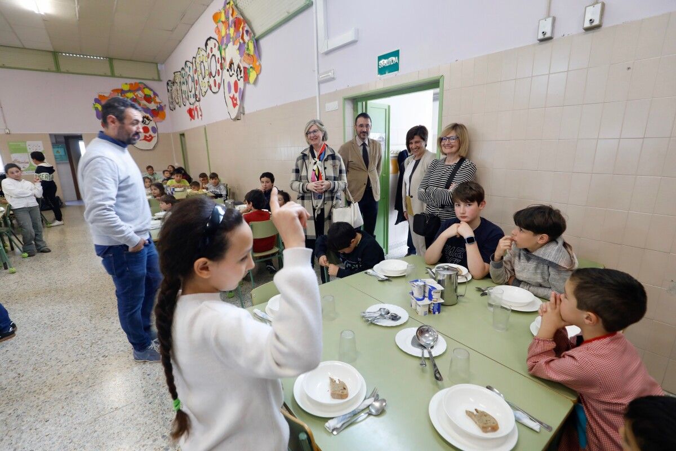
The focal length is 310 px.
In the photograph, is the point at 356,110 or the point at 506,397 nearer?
the point at 506,397

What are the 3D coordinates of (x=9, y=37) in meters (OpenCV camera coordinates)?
(-7.38, -4.23, 6.93)

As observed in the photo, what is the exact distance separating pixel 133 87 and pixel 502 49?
10.4 m

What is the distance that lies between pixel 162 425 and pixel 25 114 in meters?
10.1

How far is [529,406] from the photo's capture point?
92cm

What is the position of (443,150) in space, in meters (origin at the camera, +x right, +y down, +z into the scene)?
(0.88, -0.63, 2.58)

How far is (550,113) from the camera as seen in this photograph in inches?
82.9

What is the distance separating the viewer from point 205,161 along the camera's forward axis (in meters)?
7.92

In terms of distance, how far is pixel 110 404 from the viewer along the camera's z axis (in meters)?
1.92

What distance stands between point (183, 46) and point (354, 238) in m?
8.13

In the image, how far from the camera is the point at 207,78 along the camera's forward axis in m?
6.68

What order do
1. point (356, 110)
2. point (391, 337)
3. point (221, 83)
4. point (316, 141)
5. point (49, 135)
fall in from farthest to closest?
point (49, 135)
point (221, 83)
point (356, 110)
point (316, 141)
point (391, 337)

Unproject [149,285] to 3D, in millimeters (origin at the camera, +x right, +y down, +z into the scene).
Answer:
(-1371, 435, 2234)

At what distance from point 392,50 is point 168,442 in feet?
11.4

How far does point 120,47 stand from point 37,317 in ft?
25.5

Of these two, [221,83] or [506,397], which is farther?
[221,83]

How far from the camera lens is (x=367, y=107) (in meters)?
3.71

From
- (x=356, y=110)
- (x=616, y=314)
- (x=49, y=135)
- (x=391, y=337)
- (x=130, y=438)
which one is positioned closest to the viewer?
(x=616, y=314)

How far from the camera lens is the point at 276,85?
4656 millimetres

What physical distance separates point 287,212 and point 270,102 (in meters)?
4.69

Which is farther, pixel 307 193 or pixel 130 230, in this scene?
pixel 307 193

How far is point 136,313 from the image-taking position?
212 cm

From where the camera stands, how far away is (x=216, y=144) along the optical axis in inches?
277
